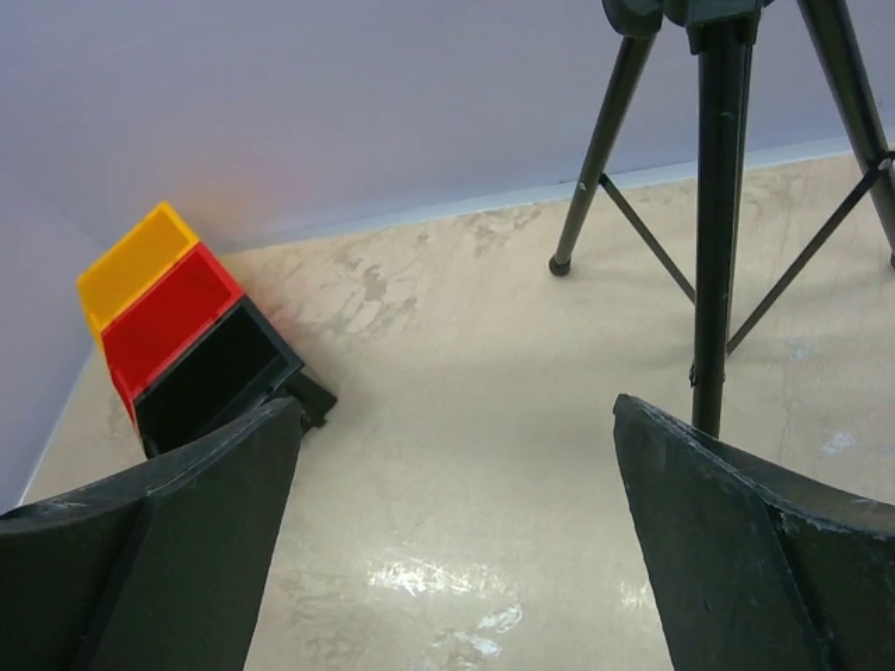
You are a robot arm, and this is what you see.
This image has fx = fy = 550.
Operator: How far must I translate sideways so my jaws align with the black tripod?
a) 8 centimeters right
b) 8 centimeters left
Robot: a
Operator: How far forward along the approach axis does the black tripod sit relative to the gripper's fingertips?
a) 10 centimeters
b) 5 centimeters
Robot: a
